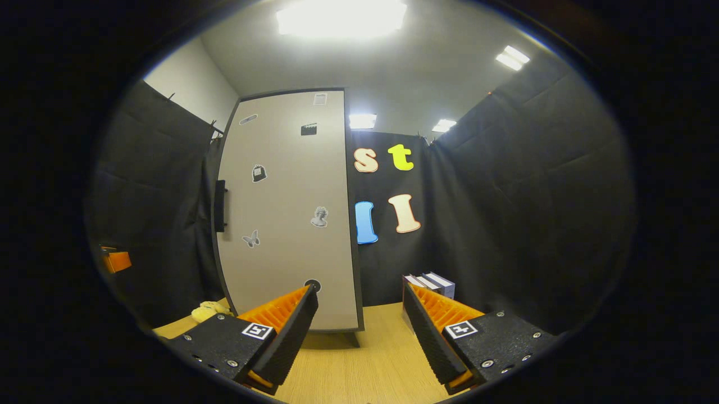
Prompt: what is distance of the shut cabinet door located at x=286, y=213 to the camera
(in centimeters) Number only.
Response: 42.4

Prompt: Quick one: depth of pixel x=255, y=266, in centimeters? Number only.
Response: 42.4

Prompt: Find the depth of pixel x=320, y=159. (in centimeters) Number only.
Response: 43.0

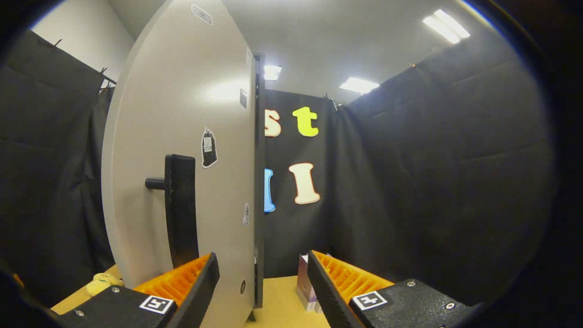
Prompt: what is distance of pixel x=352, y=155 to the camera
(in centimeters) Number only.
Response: 127.5

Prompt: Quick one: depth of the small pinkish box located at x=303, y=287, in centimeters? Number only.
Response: 59.7

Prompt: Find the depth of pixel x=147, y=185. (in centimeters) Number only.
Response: 11.3

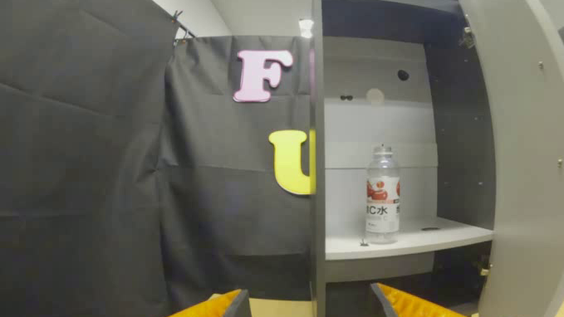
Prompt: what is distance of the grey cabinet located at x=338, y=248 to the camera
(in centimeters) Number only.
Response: 43.3

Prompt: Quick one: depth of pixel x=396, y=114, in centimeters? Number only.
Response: 67.8

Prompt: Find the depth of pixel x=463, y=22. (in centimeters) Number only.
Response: 42.5

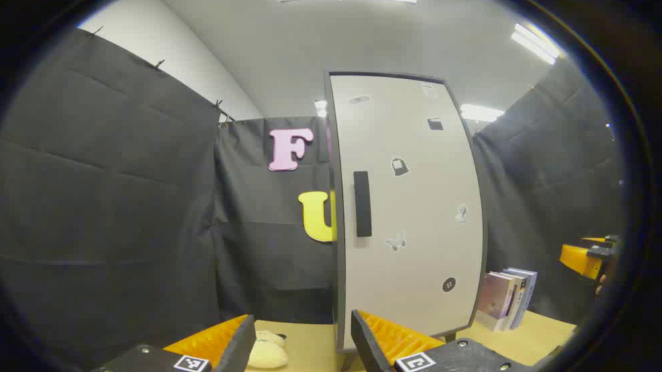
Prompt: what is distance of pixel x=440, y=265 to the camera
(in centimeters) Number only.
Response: 42.2

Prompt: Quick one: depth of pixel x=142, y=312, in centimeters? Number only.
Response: 40.0

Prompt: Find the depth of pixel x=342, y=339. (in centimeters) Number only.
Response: 37.2

